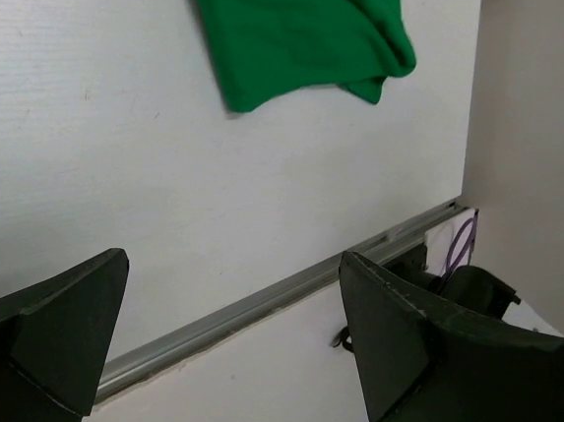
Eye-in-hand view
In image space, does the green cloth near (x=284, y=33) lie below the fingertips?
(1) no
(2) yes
1
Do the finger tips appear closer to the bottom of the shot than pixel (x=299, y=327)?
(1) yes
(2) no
2
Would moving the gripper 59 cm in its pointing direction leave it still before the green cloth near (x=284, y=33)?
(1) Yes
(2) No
2
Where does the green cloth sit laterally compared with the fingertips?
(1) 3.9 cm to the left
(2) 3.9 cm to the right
2
